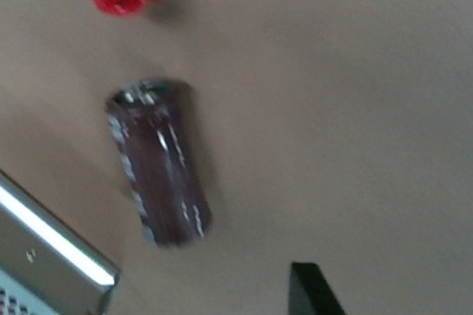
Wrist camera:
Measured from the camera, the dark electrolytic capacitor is 7.9 in away.
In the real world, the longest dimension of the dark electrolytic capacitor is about 2.6 in.
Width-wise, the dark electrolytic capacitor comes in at 1.0 in.
